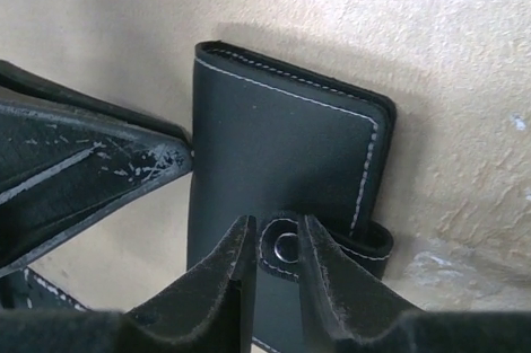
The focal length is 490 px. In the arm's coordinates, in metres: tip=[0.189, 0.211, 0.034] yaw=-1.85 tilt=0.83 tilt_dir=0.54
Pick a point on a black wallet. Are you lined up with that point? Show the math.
Black wallet: at (290, 126)
Going straight down, the gripper lands at: (285, 218)
Gap right in the picture ≈ -0.004 m
Gap up in the picture ≈ 0.028 m
Picture right, in the arm's axes = (cos(yaw), sin(yaw)) = (cos(-1.85), sin(-1.85)) = (-0.276, -0.961)
Picture up, in the arm's axes = (-sin(yaw), cos(yaw)) = (0.961, -0.276)
Move = gap right × picture right + gap up × picture up = -0.004 × (-0.276, -0.961) + 0.028 × (0.961, -0.276) = (0.028, -0.004) m
Goal = tip + move = (0.189, 0.211) + (0.028, -0.004) = (0.217, 0.207) m
Length of the move = √(0.028² + (-0.004)²) = 0.028 m
Lined up (within 0.02 m)? 0.028 ≥ 0.02, so no
